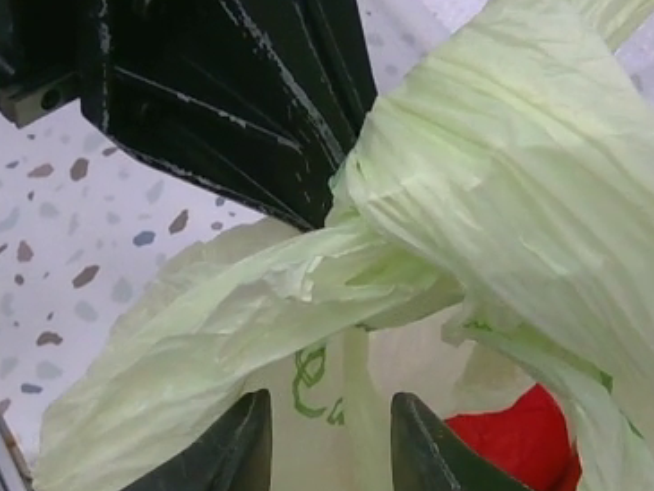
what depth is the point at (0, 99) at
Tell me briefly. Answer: The depth of the point at (0, 99) is 16.7 centimeters.
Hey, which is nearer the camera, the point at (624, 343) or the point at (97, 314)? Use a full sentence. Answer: Of the point at (624, 343) and the point at (97, 314), the camera is closer to the point at (624, 343).
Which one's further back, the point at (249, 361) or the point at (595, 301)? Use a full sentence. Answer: When the point at (249, 361) and the point at (595, 301) are compared by camera distance, the farther is the point at (249, 361).
